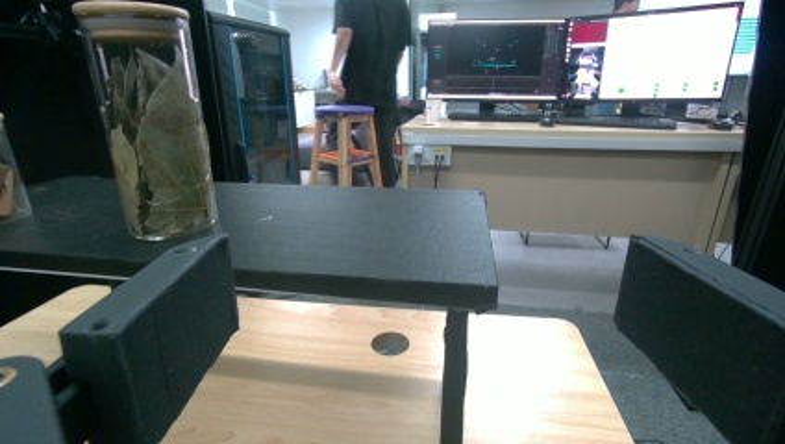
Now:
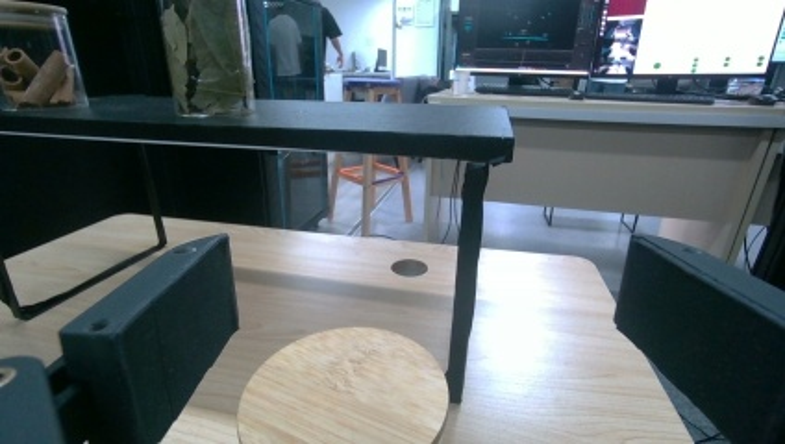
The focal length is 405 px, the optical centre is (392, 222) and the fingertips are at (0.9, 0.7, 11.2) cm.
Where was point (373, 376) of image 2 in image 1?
out of view
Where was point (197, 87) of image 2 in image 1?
[150, 210]
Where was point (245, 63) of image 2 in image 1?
[204, 177]
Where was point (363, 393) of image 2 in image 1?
out of view
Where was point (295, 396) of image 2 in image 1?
out of view
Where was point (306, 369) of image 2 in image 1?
out of view
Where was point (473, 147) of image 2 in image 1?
[455, 292]
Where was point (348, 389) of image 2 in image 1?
out of view
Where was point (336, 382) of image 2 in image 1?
out of view
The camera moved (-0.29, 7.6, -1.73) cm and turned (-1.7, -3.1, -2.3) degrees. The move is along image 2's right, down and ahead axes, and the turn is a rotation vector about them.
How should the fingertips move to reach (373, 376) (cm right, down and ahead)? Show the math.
Same point in image 1: out of view, so can't triangulate
Depth by eye ~ 12.8 cm
Right of the camera = (x - centre x) * depth / focal length = (373 - 392) * 12.8 / 405 = -0.6 cm
Down from the camera = (y - centre y) * depth / focal length = (376 - 222) * 12.8 / 405 = 4.9 cm
From the fingertips = (right, down, depth) - fingertips = (-0.6, 4.9, 12.8) - (0.9, 0.7, 11.2) = (-1.5, 4.2, 1.6) cm
Between the fingers? no
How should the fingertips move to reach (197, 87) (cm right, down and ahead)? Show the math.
Same point in image 1: (150, 210)
Lens distortion: small
Without the rotation = (150, 210) rotated by (1.7, 3.1, 2.3) degrees = (179, 189)
Shift in y = 189 - 87 = 102 px
Pixels from centre = 189 - 222 = -33 px
Depth = (focal length * move down - pixels from centre * move ahead) / shift = (405 * 7.6 - (-33) * (-1.73)) / 102 = (3078 - 57.09) / 102 = 3020.91 / 102 = 29.6 cm
Right of the camera ~ -14.4 cm
Down from the camera ~ -10.0 cm
From the fingertips = (right, down, depth) - fingertips = (-14.4, -10.0, 29.6) - (0.9, 0.7, 11.2) = (-15.3, -10.7, 18.4) cm
Between the fingers? no
